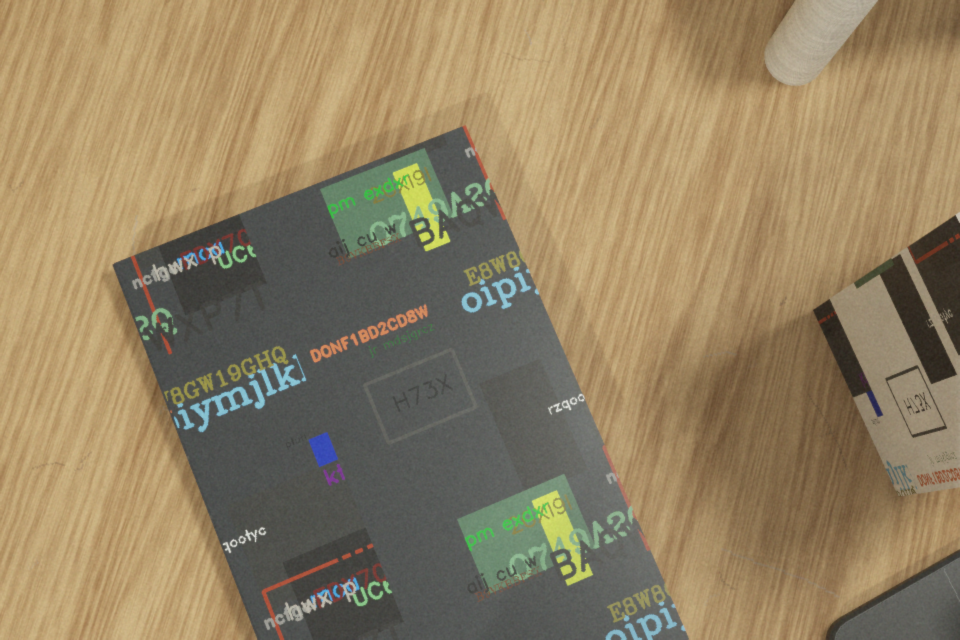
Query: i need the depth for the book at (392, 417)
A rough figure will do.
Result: 52 cm
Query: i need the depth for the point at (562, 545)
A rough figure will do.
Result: 52 cm
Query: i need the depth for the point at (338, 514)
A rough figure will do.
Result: 52 cm
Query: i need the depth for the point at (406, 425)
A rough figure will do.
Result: 52 cm
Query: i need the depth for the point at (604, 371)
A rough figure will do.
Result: 54 cm
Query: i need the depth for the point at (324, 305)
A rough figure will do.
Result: 53 cm
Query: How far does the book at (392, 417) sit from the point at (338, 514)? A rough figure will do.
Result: 4 cm
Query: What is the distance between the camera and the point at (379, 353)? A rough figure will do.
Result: 53 cm
